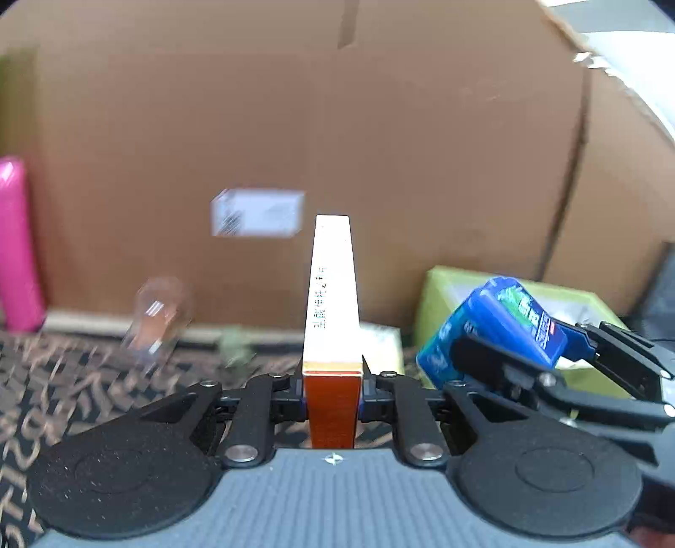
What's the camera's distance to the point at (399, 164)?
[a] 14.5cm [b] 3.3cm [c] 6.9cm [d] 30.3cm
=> d
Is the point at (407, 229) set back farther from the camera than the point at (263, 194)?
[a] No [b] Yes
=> b
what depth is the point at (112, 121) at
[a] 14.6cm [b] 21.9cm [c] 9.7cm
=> b
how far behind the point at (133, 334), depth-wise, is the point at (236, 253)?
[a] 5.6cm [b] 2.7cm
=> a
